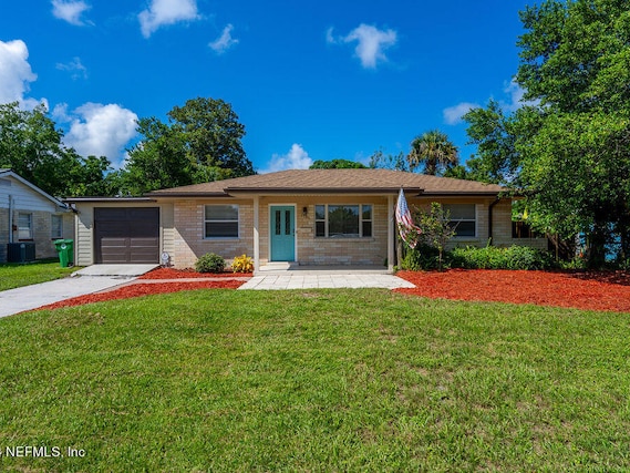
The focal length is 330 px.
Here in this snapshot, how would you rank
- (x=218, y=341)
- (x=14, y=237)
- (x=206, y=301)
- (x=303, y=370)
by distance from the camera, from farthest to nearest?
1. (x=14, y=237)
2. (x=206, y=301)
3. (x=218, y=341)
4. (x=303, y=370)

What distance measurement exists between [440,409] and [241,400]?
172cm

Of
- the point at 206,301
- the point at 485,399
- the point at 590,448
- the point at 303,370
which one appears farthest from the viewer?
the point at 206,301

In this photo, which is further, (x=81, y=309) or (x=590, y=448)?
(x=81, y=309)

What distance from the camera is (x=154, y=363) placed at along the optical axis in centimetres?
368

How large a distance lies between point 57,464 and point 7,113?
37660mm

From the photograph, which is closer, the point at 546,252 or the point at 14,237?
the point at 546,252

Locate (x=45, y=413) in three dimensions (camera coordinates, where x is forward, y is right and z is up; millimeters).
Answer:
(2734, -2264, -1490)

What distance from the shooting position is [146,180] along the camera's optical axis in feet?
71.0

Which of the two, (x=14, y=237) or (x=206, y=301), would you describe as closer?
(x=206, y=301)

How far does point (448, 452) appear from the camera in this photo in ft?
7.49

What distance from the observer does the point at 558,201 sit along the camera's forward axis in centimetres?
918

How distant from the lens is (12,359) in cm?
376

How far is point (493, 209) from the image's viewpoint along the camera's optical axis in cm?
1308

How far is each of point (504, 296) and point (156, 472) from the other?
23.8ft

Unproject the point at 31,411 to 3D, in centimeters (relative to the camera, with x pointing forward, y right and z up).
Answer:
(277, -242, -149)

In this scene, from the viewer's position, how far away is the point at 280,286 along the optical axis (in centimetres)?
864

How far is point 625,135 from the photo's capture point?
786cm

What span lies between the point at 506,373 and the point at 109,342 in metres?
4.79

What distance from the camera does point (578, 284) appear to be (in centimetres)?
867

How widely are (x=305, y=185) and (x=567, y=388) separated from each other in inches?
345

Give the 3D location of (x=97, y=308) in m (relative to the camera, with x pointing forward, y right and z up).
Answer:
(6.04, -4.02, -1.33)

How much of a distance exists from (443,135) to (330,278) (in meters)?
20.4
